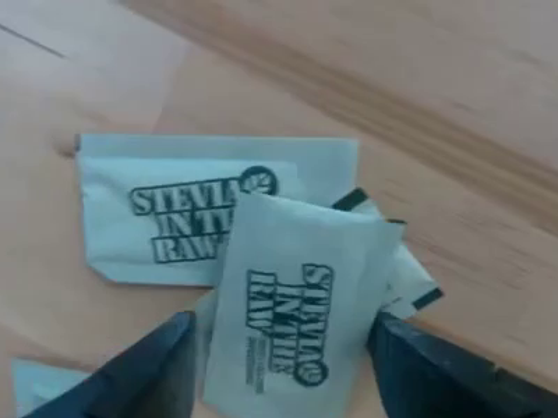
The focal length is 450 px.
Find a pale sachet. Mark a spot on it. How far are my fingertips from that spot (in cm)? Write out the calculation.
Where the fingertips would meet: pixel (293, 329), depth ≈ 10.9 cm
Pale sachet: pixel (306, 276), depth ≈ 9.8 cm
Ahead = object depth − fingertip depth = 9.8 − 10.9 = -1.1 cm
Right of the fingertips ≈ 0.2 cm
Down from the fingertips ≈ -1.3 cm
Total distance = √(ahead² + right² + down²) = √((-1.1)² + 0.2² + (-1.3)²) = 1.7 cm
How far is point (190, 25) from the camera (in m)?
0.087
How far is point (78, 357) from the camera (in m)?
0.116
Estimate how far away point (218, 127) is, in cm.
9.2
